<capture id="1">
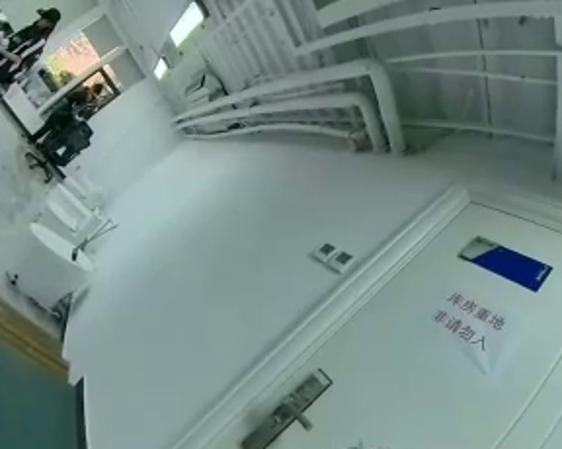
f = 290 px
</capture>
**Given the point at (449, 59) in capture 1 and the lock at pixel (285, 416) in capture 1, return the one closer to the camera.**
The lock at pixel (285, 416) in capture 1, it seems.

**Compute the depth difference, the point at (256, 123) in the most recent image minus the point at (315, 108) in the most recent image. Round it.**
About 113 cm further away.

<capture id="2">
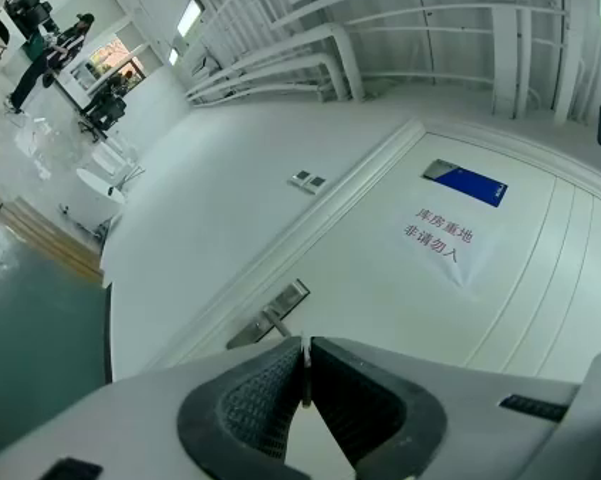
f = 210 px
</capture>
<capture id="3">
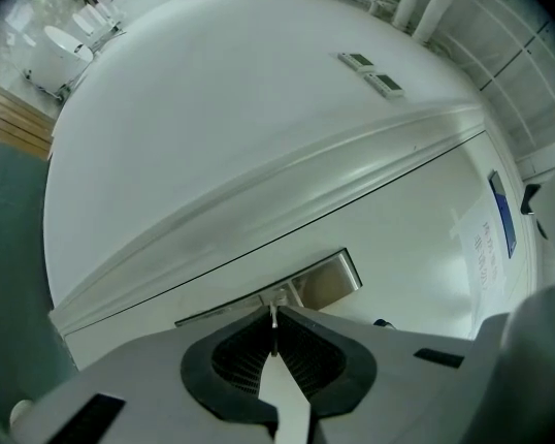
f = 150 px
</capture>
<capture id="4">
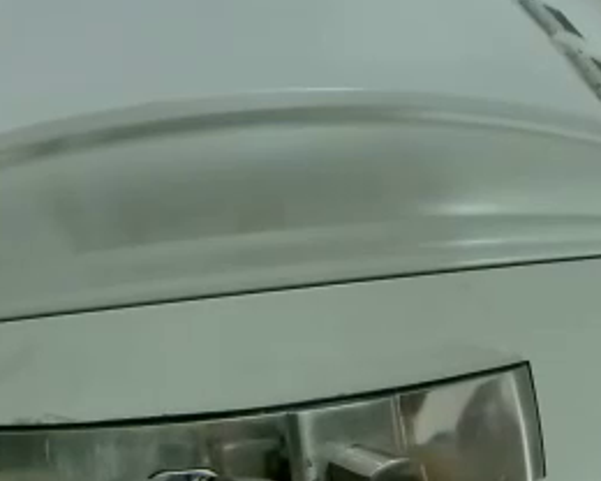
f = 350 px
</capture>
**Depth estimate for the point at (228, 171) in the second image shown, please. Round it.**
Estimated at 144 cm.

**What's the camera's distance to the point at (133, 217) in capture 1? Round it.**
Somewhere near 359 cm.

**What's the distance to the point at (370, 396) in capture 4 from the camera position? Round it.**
It's roughly 16 cm from the lens.

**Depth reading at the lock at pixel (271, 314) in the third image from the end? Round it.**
Roughly 67 cm.

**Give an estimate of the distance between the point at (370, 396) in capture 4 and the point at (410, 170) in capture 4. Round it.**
Around 13 cm, point to point.

